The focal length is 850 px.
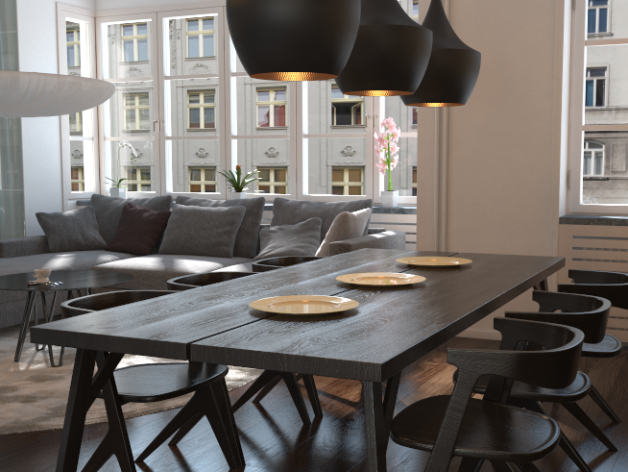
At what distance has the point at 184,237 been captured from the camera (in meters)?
6.59

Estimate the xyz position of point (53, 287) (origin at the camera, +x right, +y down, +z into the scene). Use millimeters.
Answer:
(-1415, 283, 4657)

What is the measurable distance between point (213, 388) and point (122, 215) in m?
3.96

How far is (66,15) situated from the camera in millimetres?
7572

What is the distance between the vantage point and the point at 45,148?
7.39m

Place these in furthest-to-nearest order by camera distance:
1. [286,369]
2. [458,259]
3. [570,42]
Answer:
[570,42] > [458,259] > [286,369]

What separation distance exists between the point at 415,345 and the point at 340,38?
94 cm

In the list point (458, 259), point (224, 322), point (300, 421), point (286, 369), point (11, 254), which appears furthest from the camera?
point (11, 254)

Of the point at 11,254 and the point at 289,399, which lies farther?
the point at 11,254

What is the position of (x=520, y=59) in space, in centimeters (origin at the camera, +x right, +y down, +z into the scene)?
(129, -110, 529)

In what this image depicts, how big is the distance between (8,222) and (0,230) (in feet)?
0.33

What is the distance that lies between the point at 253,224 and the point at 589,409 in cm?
331

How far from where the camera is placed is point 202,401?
320 centimetres

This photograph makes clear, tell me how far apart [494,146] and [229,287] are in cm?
275

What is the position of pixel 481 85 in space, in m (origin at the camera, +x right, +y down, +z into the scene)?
(1.07, -0.96, 5.41)

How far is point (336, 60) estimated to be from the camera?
2.54 meters

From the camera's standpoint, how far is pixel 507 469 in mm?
2627

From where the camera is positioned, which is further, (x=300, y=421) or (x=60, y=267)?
(x=60, y=267)

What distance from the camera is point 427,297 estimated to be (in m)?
2.96

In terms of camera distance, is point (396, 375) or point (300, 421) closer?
point (396, 375)

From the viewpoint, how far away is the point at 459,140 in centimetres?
550

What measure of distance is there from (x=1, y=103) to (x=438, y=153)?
2.68 m

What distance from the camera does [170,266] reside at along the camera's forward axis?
6.00 metres
